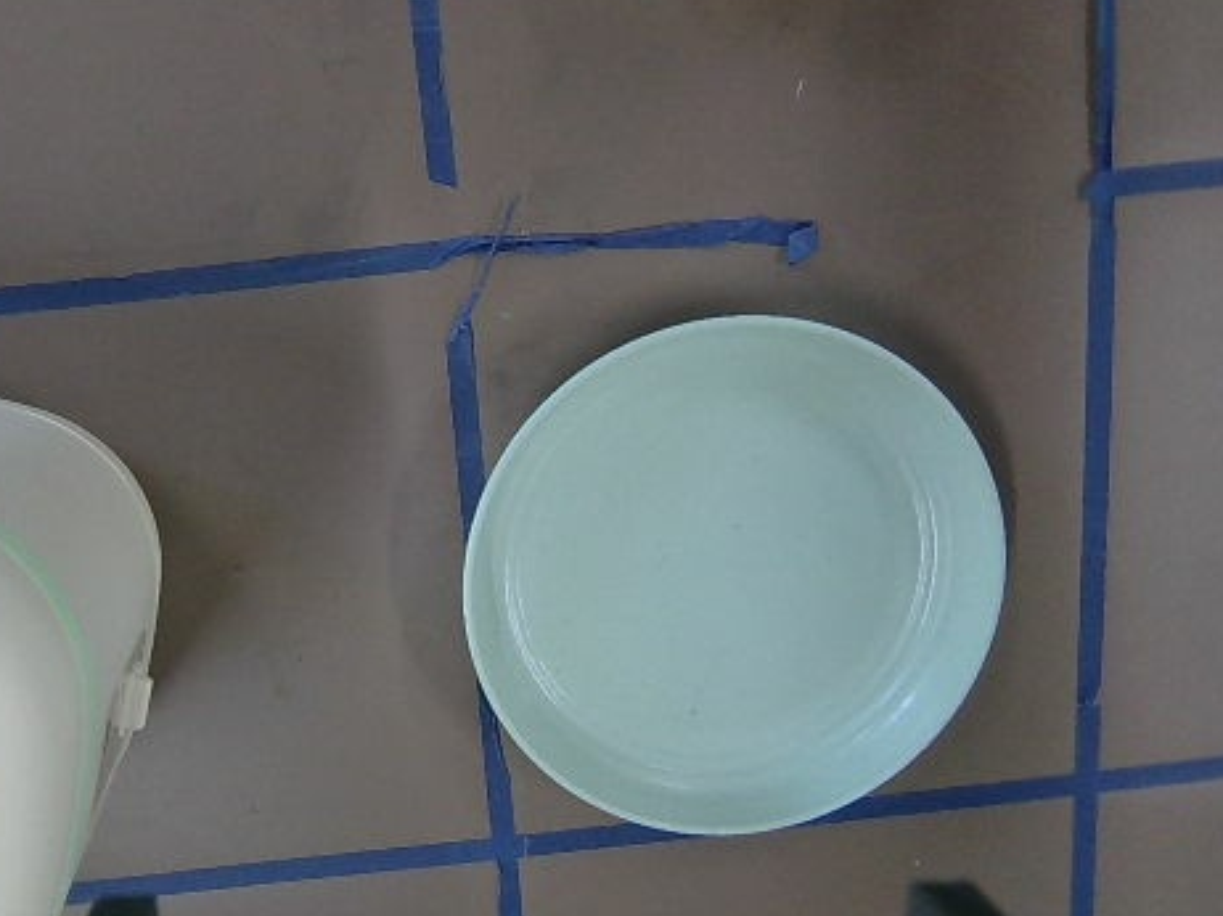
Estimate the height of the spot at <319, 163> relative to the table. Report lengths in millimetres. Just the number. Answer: 0
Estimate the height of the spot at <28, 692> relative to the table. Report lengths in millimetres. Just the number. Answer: 170
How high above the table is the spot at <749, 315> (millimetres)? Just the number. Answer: 20
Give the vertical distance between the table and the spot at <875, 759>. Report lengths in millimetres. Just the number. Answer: 16
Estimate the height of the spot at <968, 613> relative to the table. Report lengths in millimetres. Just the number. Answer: 16
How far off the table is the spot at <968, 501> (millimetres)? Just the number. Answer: 16
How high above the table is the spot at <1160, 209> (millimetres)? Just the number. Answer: 0
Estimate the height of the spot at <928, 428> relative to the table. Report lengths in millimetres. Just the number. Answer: 18
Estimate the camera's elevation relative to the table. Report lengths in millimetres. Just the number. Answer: 448
